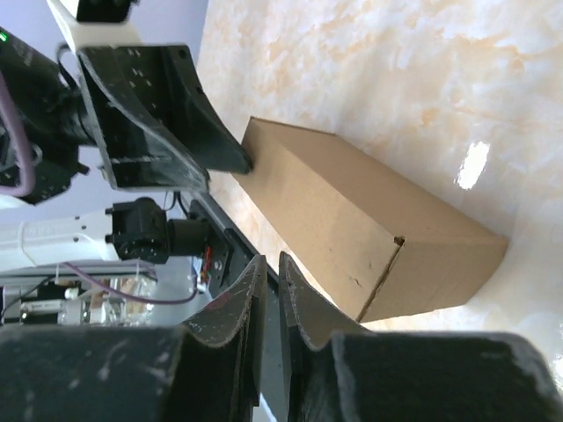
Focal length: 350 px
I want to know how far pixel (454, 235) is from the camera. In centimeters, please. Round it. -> Looks like 18 cm.
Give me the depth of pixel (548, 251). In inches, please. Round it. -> Looks like 7 in.
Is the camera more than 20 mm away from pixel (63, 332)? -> yes
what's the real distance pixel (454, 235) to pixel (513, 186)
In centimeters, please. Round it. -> Best guess: 6 cm.
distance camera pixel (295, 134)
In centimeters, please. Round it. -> Its depth is about 27 cm.
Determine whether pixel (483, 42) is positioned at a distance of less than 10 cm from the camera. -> no
